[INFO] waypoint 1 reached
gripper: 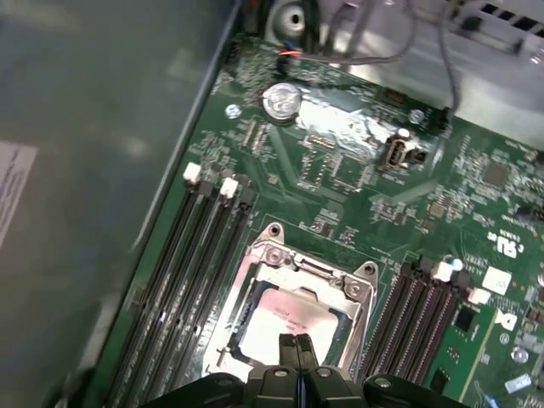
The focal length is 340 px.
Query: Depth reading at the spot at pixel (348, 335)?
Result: 0.178 meters or so.
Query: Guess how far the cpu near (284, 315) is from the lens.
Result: Depth: 0.176 meters.
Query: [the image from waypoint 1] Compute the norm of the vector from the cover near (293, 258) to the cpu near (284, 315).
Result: Looks like 0.030 meters.
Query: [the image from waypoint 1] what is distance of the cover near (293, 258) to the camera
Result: Roughly 0.179 meters.
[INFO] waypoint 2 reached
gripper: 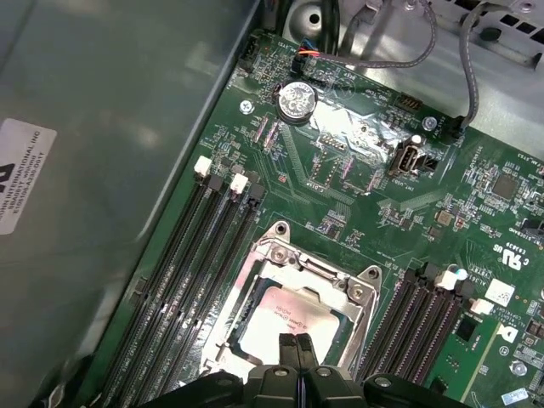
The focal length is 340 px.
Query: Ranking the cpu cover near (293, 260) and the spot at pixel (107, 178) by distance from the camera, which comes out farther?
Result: I'd go with the cpu cover near (293, 260).
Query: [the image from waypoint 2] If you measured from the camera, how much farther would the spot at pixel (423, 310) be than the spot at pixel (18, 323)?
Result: It's 0.065 meters farther away.
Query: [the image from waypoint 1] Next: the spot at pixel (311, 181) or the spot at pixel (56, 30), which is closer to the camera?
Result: Going with the spot at pixel (56, 30).
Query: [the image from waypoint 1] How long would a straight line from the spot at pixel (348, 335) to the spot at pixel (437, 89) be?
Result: My estimate is 0.150 meters.
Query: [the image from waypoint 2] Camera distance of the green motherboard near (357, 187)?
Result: The depth is 0.184 meters.
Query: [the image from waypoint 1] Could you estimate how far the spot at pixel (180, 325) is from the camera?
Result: The camera is 0.182 meters from the spot at pixel (180, 325).
